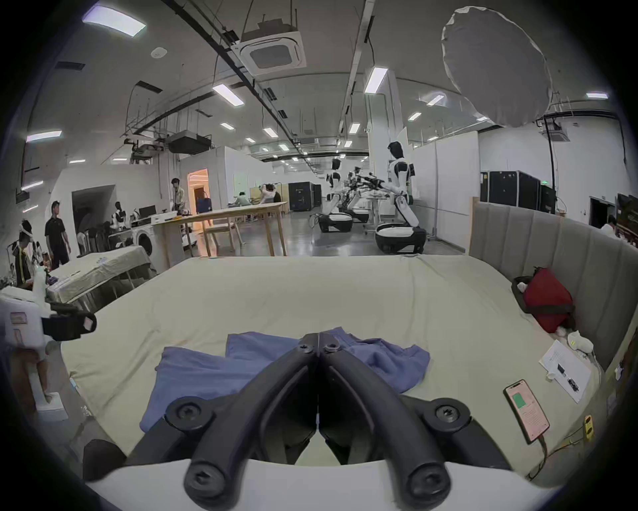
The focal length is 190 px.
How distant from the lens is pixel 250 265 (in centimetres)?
103.6

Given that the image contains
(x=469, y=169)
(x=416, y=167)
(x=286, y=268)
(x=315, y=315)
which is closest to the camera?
(x=315, y=315)

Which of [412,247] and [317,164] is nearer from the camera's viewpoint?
[412,247]

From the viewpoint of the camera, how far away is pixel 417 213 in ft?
11.491

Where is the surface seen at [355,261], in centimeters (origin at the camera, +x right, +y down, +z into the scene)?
(19.6, 3.2, 101.8)

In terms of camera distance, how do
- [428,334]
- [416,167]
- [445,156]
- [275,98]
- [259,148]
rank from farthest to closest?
[259,148]
[275,98]
[416,167]
[445,156]
[428,334]

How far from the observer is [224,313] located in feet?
1.896

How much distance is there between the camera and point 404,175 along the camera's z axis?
6.895 ft

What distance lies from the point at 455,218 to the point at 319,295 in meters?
2.827

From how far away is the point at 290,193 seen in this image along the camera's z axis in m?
7.949

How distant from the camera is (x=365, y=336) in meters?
0.460

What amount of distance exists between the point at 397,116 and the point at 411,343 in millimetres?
6624

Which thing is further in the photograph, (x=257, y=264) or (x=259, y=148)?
(x=259, y=148)

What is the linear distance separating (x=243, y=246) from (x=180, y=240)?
1218 mm

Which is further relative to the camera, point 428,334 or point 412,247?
point 412,247

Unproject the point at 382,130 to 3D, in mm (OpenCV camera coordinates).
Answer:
(1978, -3908, 4829)

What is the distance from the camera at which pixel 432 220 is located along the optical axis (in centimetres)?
303.0

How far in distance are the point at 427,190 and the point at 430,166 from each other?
1.541ft

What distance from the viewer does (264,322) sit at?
53.4cm

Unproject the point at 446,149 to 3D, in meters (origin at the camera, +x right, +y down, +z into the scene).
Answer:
(2.059, -1.723, 2.278)

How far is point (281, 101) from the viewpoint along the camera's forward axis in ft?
19.531

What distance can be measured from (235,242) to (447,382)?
12.141ft

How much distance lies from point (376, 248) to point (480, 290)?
86.33 inches
